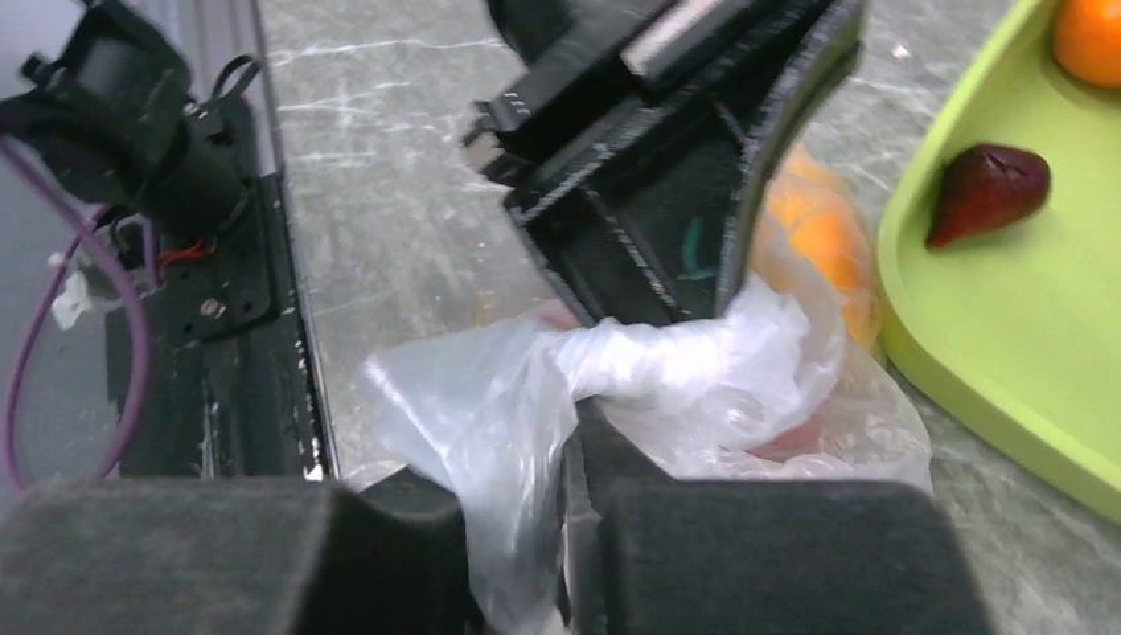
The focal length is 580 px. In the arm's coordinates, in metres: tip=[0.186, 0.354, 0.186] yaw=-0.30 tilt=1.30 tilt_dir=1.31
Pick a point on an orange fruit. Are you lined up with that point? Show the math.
Orange fruit: at (1095, 60)
Where the gripper would land if lowered straight down: (602, 484)
Offset right in the picture ≈ 0.300 m
Offset up in the picture ≈ 0.234 m
Picture right, in the arm's axes = (cos(yaw), sin(yaw)) = (cos(-0.30), sin(-0.30)) = (0.955, -0.296)
Picture up, in the arm's axes = (-sin(yaw), cos(yaw)) = (0.296, 0.955)
Move = offset right × picture right + offset up × picture up = 0.300 × (0.955, -0.296) + 0.234 × (0.296, 0.955) = (0.356, 0.135) m
Target = tip + move = (0.186, 0.354) + (0.356, 0.135) = (0.542, 0.489) m
Length of the move = √(0.356² + 0.135²) = 0.381 m
Lined up (within 0.02 m)? 0.381 ≥ 0.02, so no
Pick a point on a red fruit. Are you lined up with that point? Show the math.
Red fruit: at (994, 192)
Where the gripper would land if lowered straight down: (602, 484)
Offset right in the picture ≈ 0.213 m
Offset up in the picture ≈ 0.138 m
Picture right, in the arm's axes = (cos(yaw), sin(yaw)) = (cos(-0.30), sin(-0.30)) = (0.955, -0.296)
Picture up, in the arm's axes = (-sin(yaw), cos(yaw)) = (0.296, 0.955)
Move = offset right × picture right + offset up × picture up = 0.213 × (0.955, -0.296) + 0.138 × (0.296, 0.955) = (0.244, 0.069) m
Target = tip + move = (0.186, 0.354) + (0.244, 0.069) = (0.430, 0.423) m
Length of the move = √(0.244² + 0.069²) = 0.254 m
Lined up (within 0.02 m)? 0.254 ≥ 0.02, so no
